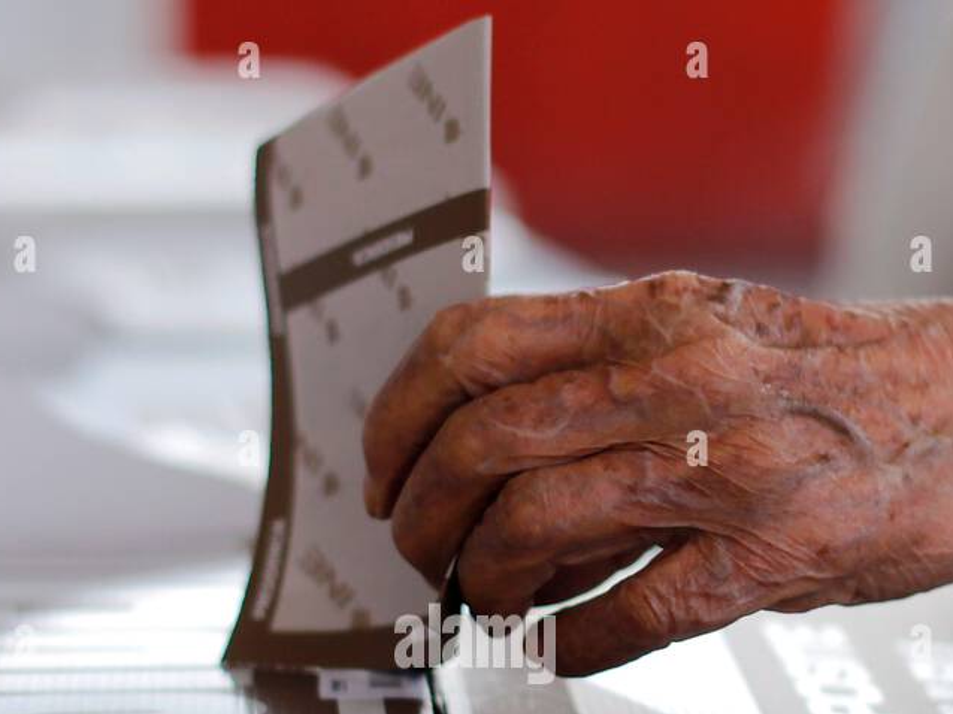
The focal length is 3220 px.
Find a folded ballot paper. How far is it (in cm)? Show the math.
Pixel: (350, 329)
Edges: (297, 666), (418, 50)
Apparent size = sqrt((418 - 297)^2 + (666 - 50)^2) = 628 px
True size: about 10.8 cm
Distance = focal length * true size / apparent size = 3220 * 10.8 / 628 = 55.4 cm
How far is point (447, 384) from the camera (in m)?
0.523
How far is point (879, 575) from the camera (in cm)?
54.4
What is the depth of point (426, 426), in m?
0.531
